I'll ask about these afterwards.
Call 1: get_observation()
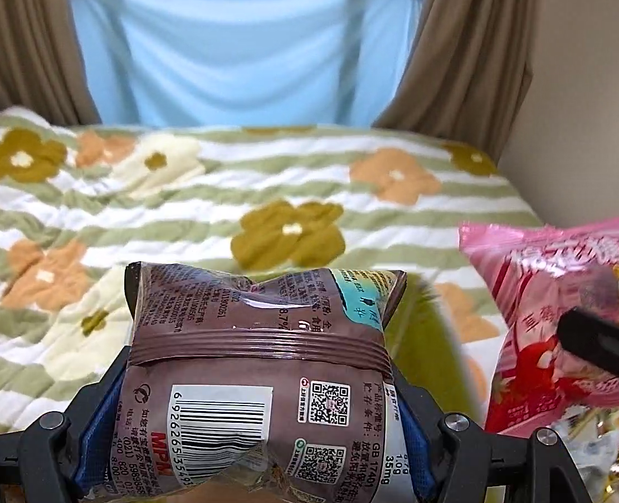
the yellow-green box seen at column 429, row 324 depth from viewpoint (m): 0.28
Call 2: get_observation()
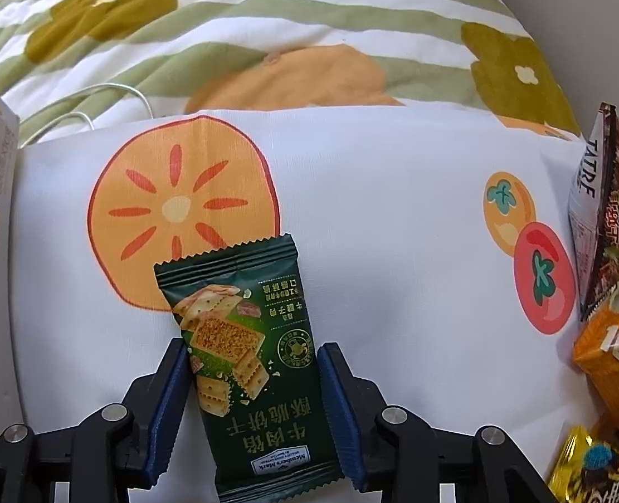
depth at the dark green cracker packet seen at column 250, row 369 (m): 0.11
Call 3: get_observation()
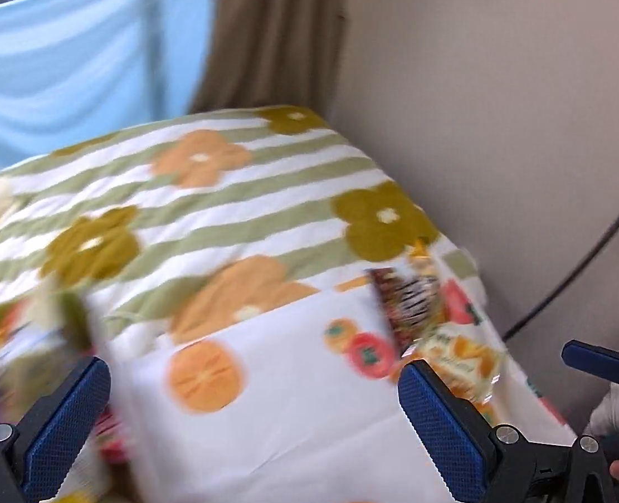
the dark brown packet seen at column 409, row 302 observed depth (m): 0.38
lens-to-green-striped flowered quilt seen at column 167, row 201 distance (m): 0.78
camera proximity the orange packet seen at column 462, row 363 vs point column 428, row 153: orange packet seen at column 462, row 363
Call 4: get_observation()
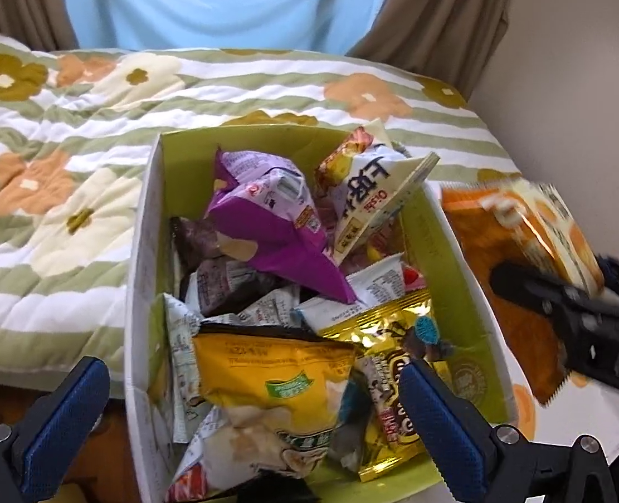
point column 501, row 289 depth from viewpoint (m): 0.15
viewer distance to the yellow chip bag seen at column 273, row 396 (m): 0.14
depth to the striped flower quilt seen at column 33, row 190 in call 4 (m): 0.54
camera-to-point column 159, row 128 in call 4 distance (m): 0.73
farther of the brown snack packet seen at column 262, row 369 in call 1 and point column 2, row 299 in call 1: point column 2, row 299 in call 1
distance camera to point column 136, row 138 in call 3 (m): 0.92
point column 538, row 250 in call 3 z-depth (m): 0.74
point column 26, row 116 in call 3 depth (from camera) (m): 0.90
